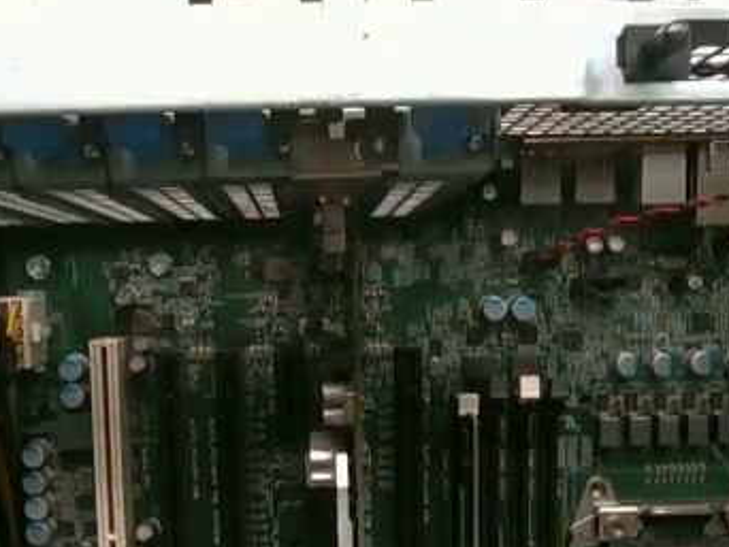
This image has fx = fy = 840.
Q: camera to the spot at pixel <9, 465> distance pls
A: Approx. 0.273 m
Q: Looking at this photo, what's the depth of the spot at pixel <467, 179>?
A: Approx. 0.194 m
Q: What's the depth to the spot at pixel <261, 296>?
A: Approx. 0.290 m
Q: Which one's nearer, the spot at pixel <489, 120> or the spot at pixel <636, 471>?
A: The spot at pixel <489, 120>
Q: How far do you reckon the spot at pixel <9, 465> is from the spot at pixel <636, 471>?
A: Approx. 0.218 m
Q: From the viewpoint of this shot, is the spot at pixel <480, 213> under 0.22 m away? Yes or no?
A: No
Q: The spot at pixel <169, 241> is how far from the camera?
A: Approx. 0.289 m
